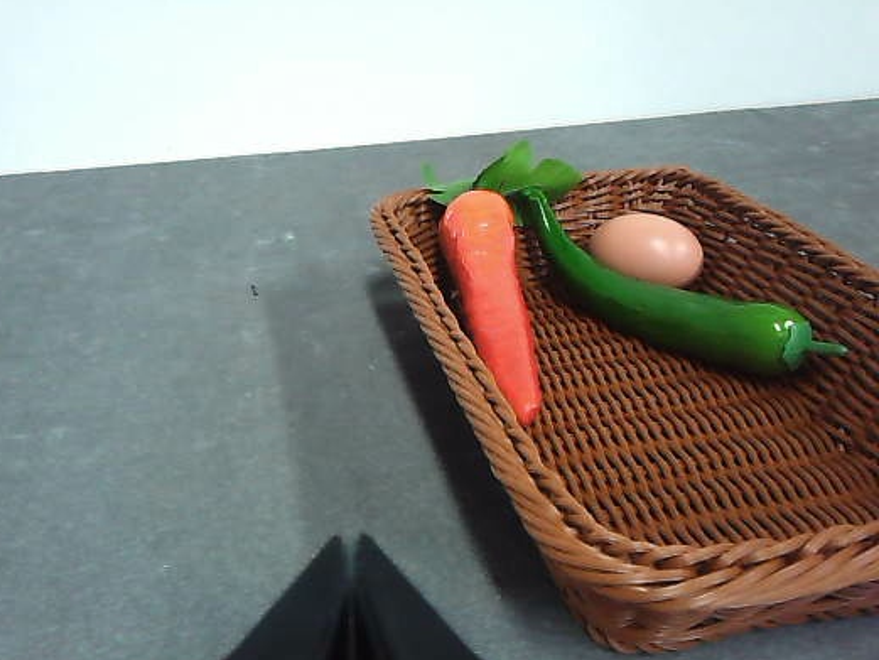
For the basket versus the green pepper, closer to the camera is the basket.
The 3D distance between the green pepper near (660, 304) and the egg near (647, 247) comes to 4.7 cm.
The distance from the camera to the red-orange carrot is 36.2 cm.
Along the camera's viewing axis, the egg is 40.4 cm out.
